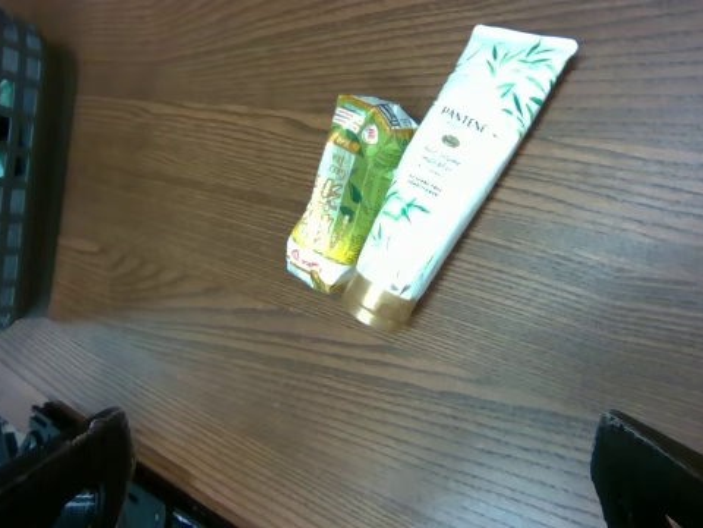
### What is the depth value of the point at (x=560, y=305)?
29.7 cm

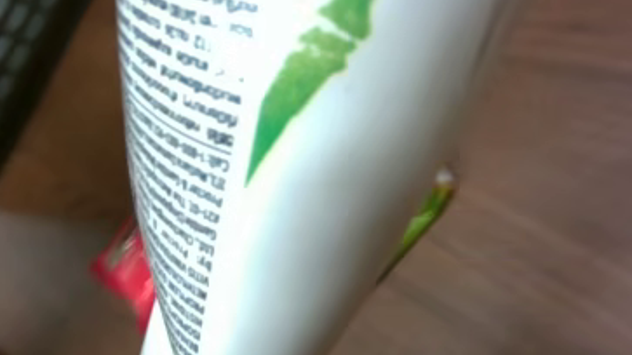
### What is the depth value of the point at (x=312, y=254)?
6.8 cm

